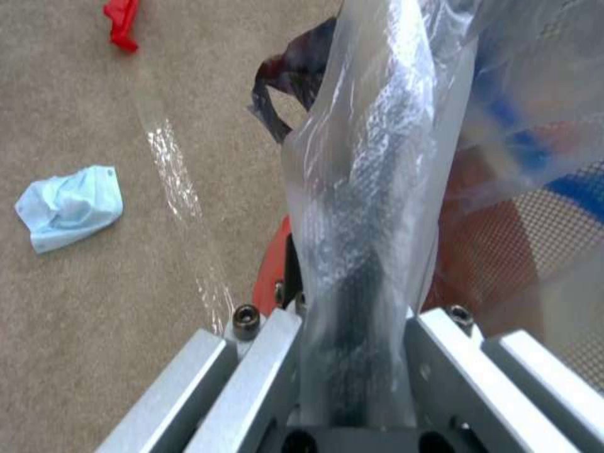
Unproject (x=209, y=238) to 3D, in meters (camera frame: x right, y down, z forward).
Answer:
(-0.141, 0.014, 0.470)

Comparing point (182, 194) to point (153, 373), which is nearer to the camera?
point (153, 373)

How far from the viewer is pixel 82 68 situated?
52.4 cm

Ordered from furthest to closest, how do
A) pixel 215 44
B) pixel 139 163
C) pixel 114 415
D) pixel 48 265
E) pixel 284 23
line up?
pixel 284 23 → pixel 215 44 → pixel 139 163 → pixel 48 265 → pixel 114 415

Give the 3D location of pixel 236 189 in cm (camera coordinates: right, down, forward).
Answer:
(-10.8, -4.6, 50.9)

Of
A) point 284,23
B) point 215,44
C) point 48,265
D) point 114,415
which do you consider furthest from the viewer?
point 284,23

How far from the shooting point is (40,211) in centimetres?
41.3

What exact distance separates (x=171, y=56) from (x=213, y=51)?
7.9 cm

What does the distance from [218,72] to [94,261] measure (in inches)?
13.02

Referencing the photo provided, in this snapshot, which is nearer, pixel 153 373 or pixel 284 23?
pixel 153 373

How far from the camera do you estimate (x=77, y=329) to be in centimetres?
39.0

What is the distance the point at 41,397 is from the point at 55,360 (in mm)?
32

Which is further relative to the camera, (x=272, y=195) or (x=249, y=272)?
(x=272, y=195)

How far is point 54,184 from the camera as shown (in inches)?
16.26

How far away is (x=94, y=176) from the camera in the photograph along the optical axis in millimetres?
442

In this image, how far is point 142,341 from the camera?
0.402m

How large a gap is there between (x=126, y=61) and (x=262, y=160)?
281 mm

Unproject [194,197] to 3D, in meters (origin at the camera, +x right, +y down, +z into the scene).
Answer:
(-0.170, -0.035, 0.488)

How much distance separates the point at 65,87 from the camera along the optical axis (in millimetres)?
504

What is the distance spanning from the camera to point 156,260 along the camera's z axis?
0.441m

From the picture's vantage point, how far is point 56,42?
20.84 inches

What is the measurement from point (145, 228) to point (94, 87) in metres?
0.224

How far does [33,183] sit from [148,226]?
5.85 inches
